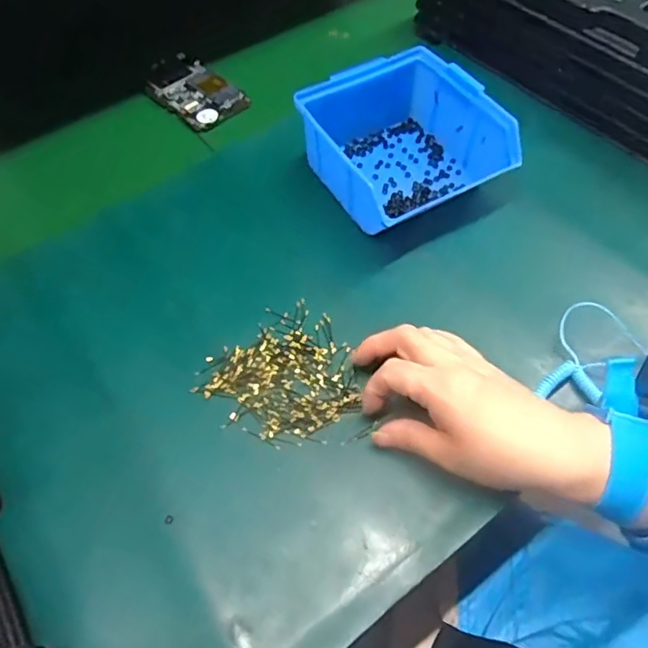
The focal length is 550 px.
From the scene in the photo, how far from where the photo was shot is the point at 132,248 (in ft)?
1.416

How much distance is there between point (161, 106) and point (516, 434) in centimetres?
44.6

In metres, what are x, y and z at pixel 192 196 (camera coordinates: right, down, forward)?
(-0.110, -0.107, 0.456)

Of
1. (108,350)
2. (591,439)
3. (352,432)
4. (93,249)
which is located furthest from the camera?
(93,249)

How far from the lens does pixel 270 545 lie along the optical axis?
30.2cm

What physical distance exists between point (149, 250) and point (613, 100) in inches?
15.52

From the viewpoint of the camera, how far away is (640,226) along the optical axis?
0.423 meters

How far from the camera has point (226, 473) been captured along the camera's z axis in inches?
12.76

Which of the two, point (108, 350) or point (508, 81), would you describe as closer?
point (108, 350)

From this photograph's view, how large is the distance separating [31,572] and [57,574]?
0.047ft

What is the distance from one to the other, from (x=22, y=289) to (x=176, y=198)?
0.139 meters

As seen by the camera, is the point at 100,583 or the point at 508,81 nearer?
the point at 100,583

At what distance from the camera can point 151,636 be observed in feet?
0.938

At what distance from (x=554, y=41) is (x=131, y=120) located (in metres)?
0.381

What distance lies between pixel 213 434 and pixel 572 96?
0.410 meters

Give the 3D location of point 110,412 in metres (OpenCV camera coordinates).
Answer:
(-0.136, 0.056, 0.349)

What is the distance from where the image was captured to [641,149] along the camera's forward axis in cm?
44.5

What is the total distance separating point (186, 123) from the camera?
0.513 metres

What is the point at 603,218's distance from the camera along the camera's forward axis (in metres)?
0.429

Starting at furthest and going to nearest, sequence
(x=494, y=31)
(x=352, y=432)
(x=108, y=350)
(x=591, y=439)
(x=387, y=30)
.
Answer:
(x=387, y=30) > (x=494, y=31) > (x=108, y=350) > (x=352, y=432) > (x=591, y=439)

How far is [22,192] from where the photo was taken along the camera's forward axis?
1.550 ft

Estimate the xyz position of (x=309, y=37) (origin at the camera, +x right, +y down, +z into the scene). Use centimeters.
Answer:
(-1.6, -31.8, 60.5)

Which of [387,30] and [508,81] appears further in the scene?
[387,30]
